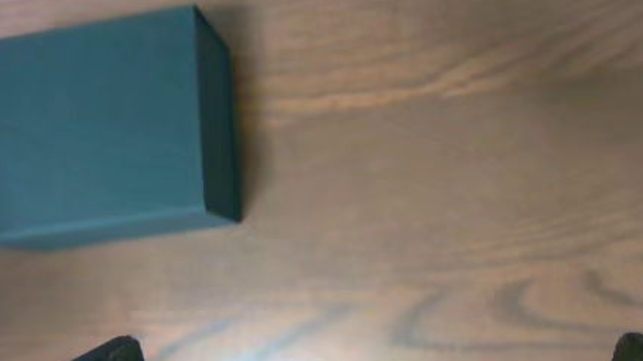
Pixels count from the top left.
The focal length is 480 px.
Prompt: Identify whichever of the surface at [467, 220] and the surface at [263, 95] lies farther from the camera.
Response: The surface at [263, 95]

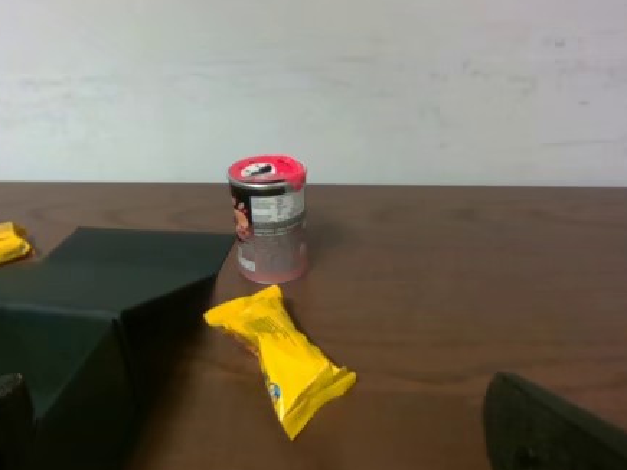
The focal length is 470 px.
Prompt: Identify whichever of the surface at [410, 440] and the surface at [340, 166] lies farther from the camera.
Response: The surface at [340, 166]

